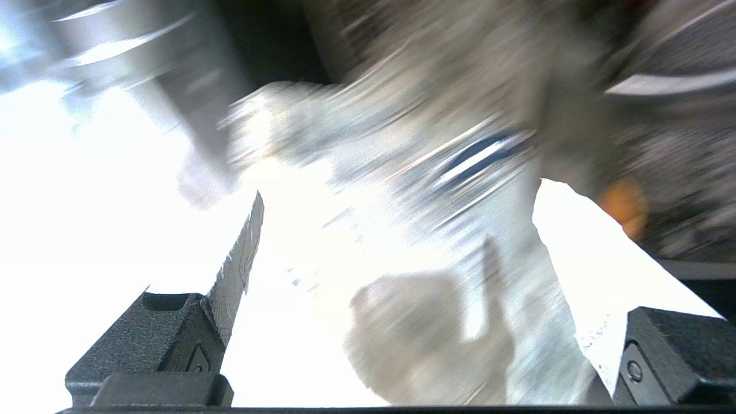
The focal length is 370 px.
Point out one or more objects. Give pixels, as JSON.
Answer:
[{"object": "laundry", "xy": [402, 190]}]

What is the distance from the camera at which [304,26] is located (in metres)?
0.29

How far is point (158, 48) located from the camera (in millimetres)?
266

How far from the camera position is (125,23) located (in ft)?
0.81
